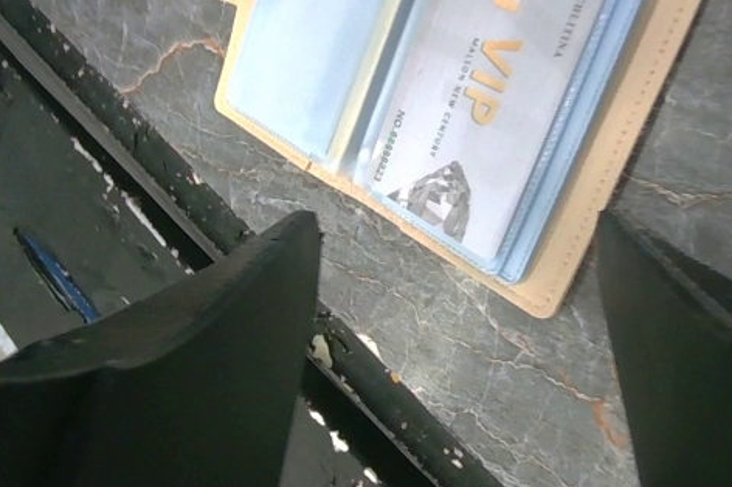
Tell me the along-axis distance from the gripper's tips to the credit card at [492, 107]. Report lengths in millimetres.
The approach-axis offset between the TCP and the credit card at [492, 107] is 52 mm.
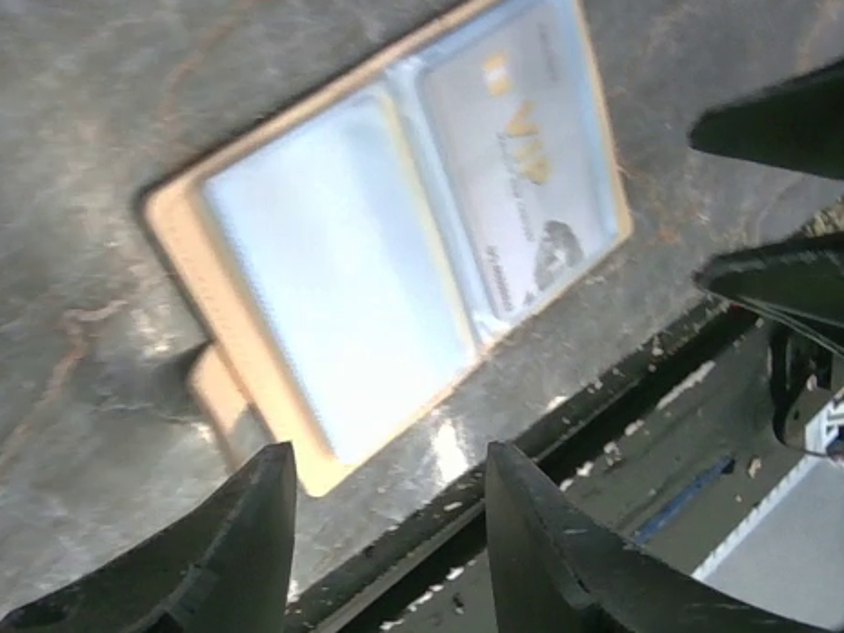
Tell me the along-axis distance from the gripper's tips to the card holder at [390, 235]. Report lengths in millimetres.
The approach-axis offset between the TCP and the card holder at [390, 235] is 91 mm.
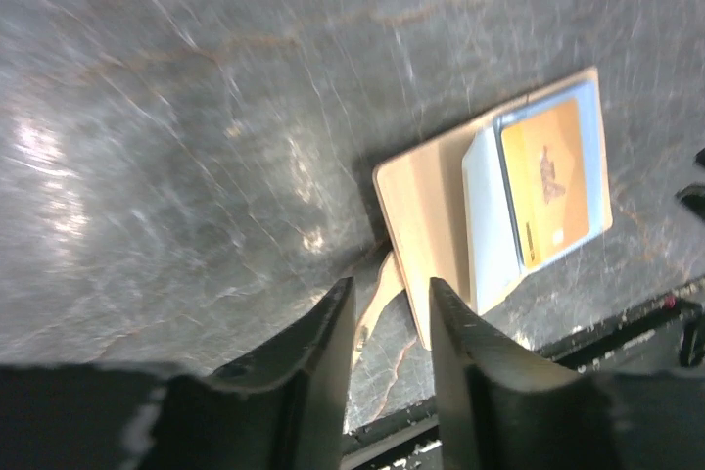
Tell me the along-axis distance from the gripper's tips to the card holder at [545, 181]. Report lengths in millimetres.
The approach-axis offset between the TCP and the card holder at [545, 181] is 93 mm.
